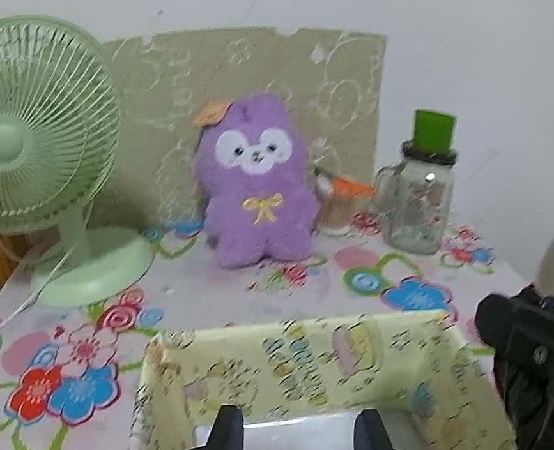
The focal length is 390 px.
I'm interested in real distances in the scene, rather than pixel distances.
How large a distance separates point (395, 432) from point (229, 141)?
0.36 meters

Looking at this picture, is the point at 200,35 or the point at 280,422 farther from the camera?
the point at 200,35

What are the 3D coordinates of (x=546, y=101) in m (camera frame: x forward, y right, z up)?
(0.563, 0.465, 0.252)

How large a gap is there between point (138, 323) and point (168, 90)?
309 mm

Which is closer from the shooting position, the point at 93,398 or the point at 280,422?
the point at 280,422

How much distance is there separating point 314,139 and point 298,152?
8.8 cm

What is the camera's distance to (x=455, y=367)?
0.21 m

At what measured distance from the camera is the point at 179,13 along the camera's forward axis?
457 millimetres

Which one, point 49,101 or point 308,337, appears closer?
point 308,337

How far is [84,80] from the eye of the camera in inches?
11.76

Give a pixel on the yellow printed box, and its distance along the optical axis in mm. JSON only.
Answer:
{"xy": [323, 362], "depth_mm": 241}

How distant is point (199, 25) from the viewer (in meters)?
0.47

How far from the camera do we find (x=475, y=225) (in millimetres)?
658

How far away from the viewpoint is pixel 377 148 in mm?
578

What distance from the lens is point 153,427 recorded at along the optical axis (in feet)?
0.57

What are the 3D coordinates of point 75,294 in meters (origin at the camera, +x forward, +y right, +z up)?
(0.410, -0.234, -0.070)

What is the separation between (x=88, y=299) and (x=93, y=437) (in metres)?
0.19

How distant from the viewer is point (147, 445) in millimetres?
158
